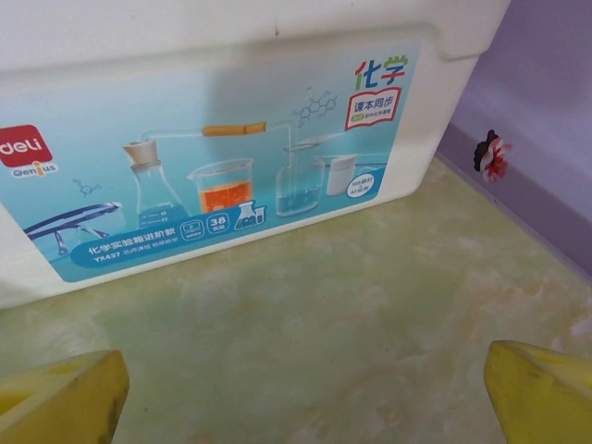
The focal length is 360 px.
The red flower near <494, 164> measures 0.8 in across.
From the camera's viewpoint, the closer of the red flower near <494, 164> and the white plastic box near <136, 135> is the white plastic box.
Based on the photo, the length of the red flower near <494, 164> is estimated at 1.6 in.
